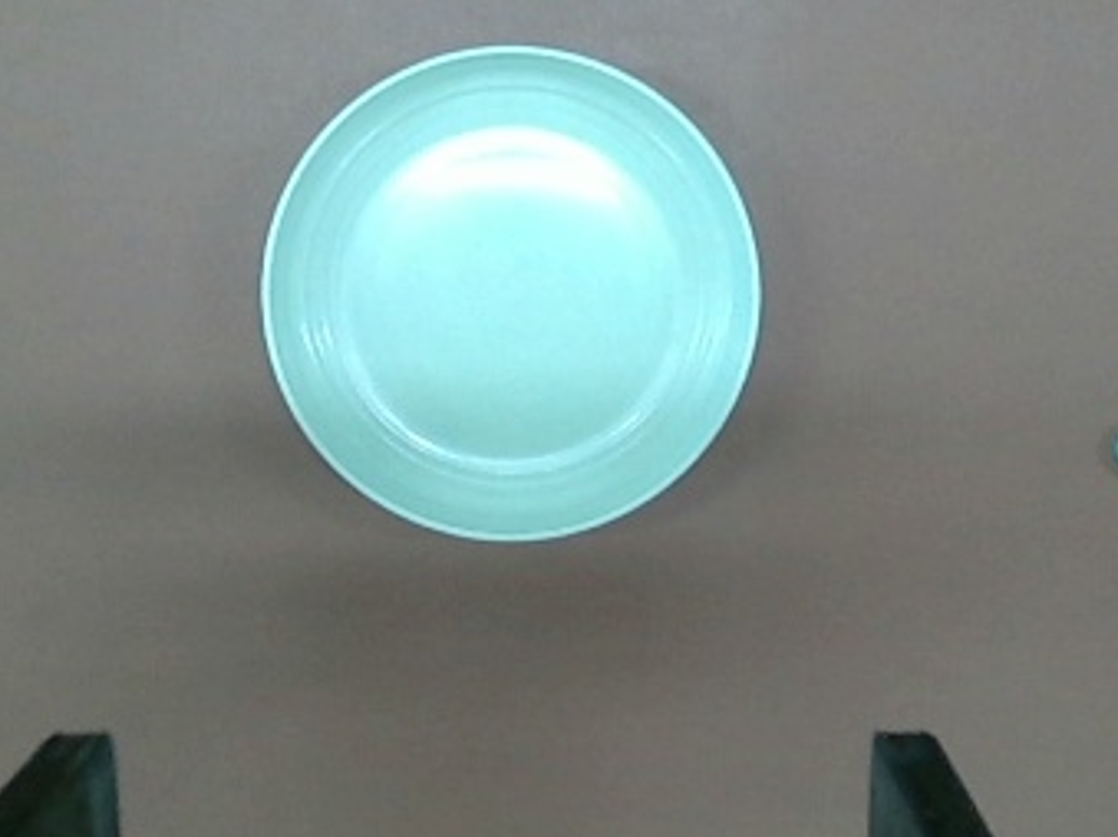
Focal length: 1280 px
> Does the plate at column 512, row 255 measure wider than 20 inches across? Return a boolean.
false
